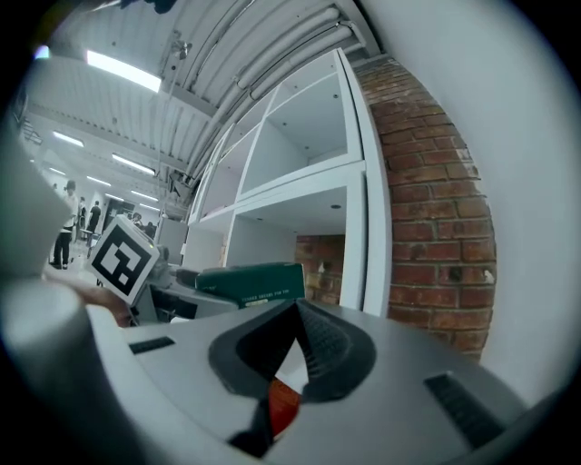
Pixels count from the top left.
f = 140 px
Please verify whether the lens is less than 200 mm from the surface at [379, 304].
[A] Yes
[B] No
[A]
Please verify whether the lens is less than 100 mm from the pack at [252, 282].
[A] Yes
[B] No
[B]
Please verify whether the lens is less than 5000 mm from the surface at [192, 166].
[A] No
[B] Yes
[B]
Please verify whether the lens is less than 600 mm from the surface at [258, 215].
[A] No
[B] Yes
[B]
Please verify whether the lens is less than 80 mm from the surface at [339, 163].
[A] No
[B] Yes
[A]
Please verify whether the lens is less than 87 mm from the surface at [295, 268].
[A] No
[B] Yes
[A]
